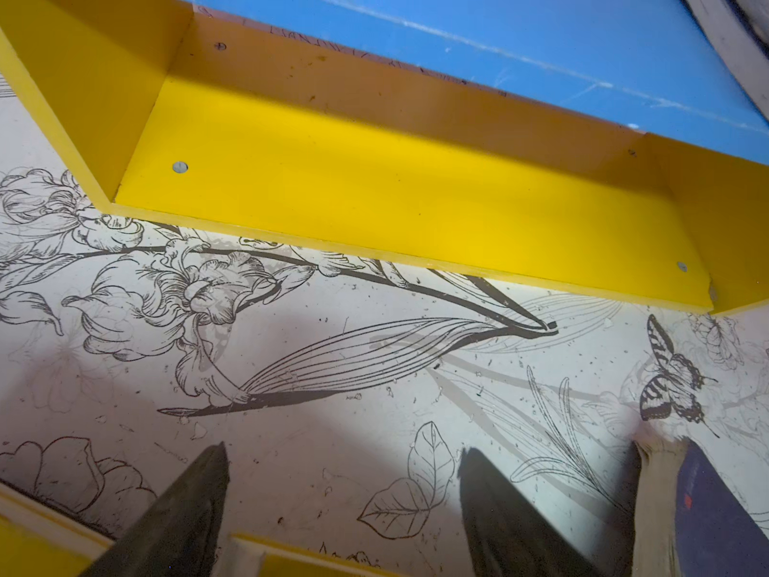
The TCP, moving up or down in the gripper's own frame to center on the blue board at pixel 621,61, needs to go 103 mm up.
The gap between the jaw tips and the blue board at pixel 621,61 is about 179 mm.
